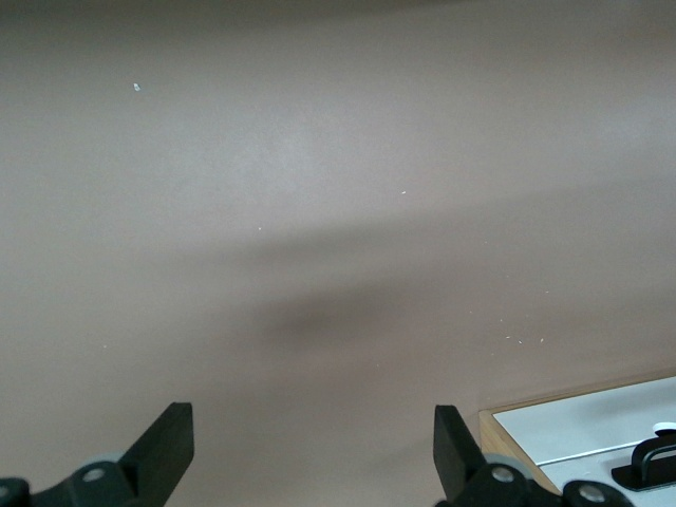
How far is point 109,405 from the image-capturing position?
467mm

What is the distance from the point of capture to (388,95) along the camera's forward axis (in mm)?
443

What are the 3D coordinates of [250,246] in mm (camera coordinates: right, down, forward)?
(-100, -13, 455)

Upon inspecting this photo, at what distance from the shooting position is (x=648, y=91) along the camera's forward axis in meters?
0.476

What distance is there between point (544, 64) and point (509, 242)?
0.666ft

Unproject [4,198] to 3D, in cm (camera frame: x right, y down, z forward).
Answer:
(-34.7, -6.2, 41.8)

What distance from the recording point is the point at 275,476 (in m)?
0.505

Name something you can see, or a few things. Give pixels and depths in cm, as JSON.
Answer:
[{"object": "handle", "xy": [654, 465], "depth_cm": 39.8}]

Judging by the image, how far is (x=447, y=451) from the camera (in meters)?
0.131

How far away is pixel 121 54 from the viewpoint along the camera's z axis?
1.339 feet

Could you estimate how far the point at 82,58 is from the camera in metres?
0.405

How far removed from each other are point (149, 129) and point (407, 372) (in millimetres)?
399

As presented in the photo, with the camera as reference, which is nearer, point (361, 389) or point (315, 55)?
point (315, 55)

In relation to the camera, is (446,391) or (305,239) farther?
(446,391)

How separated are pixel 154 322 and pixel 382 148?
1.050 ft

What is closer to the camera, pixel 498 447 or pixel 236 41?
pixel 236 41

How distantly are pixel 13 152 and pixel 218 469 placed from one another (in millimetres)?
416

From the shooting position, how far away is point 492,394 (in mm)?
519
